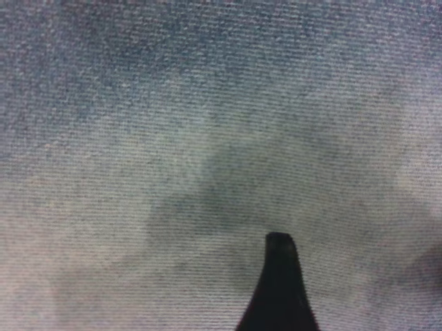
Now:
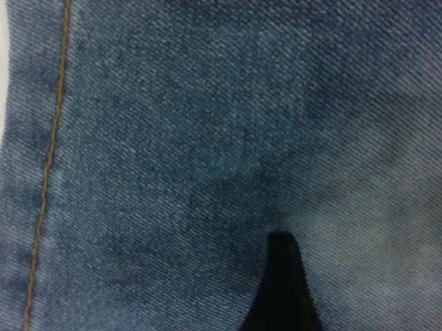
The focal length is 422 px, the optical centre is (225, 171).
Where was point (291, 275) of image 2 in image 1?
on the gripper
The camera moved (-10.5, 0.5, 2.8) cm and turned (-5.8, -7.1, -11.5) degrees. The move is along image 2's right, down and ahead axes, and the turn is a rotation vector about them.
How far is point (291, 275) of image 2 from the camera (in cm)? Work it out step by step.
Match in image 1: it moves with the camera, so can't triangulate
Depth by eye ~ 10.0 cm
